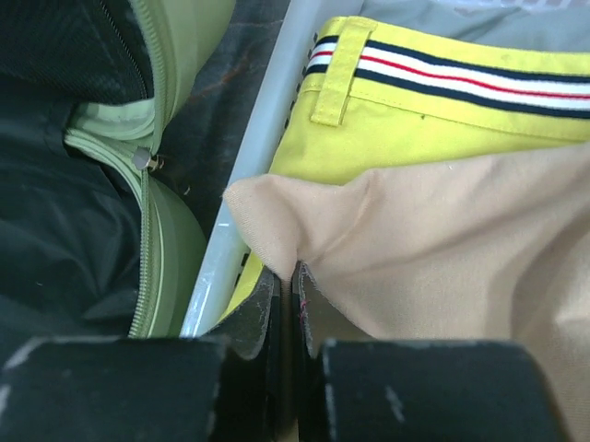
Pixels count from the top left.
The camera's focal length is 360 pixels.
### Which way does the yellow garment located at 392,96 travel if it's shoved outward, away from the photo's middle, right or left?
right

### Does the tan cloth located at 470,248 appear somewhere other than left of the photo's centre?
yes

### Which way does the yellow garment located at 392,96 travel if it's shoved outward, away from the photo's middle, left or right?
right

